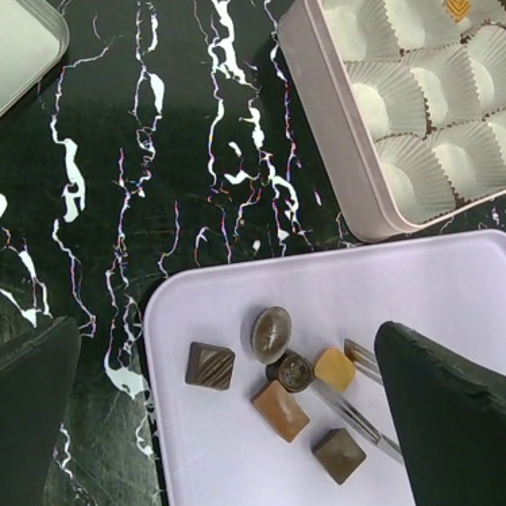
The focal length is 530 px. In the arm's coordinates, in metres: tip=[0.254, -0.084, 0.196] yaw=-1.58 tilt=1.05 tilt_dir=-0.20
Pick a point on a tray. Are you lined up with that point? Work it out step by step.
Tray: at (448, 304)
Going straight down, the gripper lands at: (134, 340)
Offset right in the image: about 0.236 m
Offset up in the image: about 0.029 m
Image right, in the arm's axes = (cos(yaw), sin(yaw)) = (cos(-1.58), sin(-1.58)) = (-0.009, -1.000)
Image up, in the arm's axes = (-sin(yaw), cos(yaw)) = (1.000, -0.009)
Move = offset right * image right + offset up * image up = 0.236 * (-0.009, -1.000) + 0.029 * (1.000, -0.009) = (0.027, -0.236) m
New position = tip + move = (0.254, -0.084) + (0.027, -0.236) = (0.281, -0.320) m
Length of the move = sqrt(0.027^2 + (-0.236)^2) = 0.238 m
Lined up (within 0.02 m)? 0.238 >= 0.02, so no
